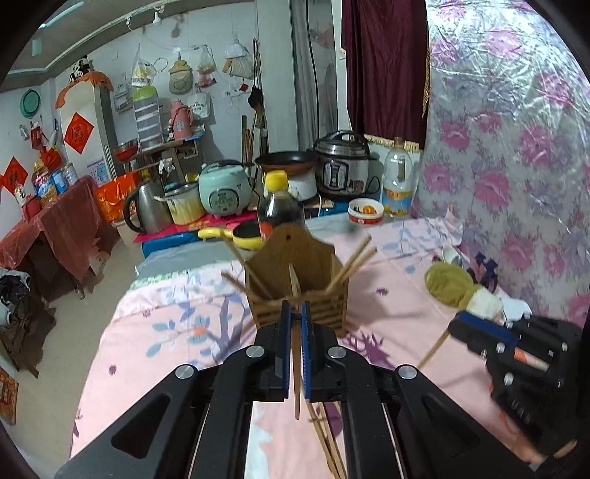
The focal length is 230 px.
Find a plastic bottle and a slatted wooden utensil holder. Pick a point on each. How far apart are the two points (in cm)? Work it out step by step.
Plastic bottle: at (279, 208), depth ≈ 33.2 cm
Slatted wooden utensil holder: at (295, 266), depth ≈ 35.6 cm
Difference in the image plane ≈ 9.1 cm
Depth difference = 35.6 − 33.2 = 2.4 cm
Distance = √(difference in the image plane² + depth difference²) = √(9.1² + 2.4²) = 9.4 cm
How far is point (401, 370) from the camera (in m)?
0.066
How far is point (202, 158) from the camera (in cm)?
205.2
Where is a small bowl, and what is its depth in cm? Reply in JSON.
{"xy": [361, 218], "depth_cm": 67.5}
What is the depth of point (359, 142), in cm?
88.0
